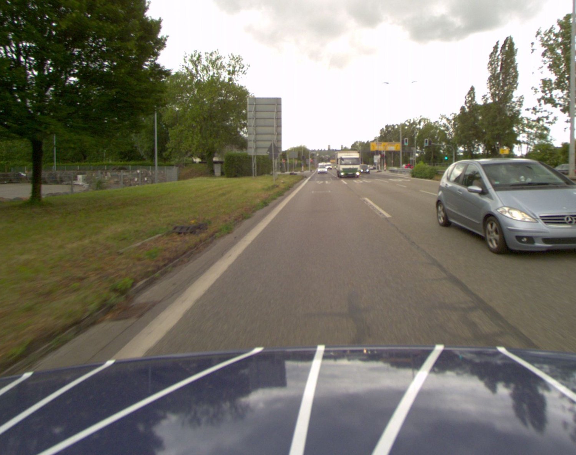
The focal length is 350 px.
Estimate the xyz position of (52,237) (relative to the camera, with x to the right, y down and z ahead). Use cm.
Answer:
(-504, 14, 826)

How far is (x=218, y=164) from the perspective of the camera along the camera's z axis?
138 ft

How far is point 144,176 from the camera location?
3350 centimetres

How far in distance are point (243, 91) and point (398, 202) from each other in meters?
29.8

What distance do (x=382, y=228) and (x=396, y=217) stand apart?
68.7 inches

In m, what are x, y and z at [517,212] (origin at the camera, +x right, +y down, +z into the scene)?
(3.95, -0.24, 5.72)

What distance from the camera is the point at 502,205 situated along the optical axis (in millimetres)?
5941

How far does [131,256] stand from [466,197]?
6.27m

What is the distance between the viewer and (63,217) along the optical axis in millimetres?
11031

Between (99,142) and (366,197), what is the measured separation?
1136 cm

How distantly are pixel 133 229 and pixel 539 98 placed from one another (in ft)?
157

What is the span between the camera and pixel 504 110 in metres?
47.8

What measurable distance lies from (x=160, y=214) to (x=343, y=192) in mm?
10609

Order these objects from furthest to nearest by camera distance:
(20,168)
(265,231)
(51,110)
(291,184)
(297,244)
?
(20,168) > (291,184) > (51,110) > (265,231) > (297,244)

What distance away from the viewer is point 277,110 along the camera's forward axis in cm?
3280

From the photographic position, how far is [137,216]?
1112 centimetres

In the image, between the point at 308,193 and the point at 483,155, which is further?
the point at 483,155

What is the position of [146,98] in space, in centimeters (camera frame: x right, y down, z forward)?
(-499, -461, 1247)

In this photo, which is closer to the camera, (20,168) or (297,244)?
(297,244)

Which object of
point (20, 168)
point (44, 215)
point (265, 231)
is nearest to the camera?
point (265, 231)

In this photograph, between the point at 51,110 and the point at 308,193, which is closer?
the point at 51,110

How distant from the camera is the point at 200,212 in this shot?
474 inches

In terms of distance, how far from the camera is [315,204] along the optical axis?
1454cm
